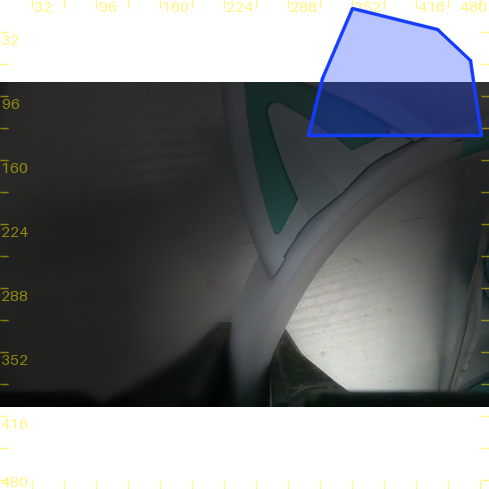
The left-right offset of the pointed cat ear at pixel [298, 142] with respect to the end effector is 1.2 centimeters to the right.
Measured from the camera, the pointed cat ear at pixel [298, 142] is 7.4 centimeters away.
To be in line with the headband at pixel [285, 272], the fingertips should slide 1.0 centimeters to the right.
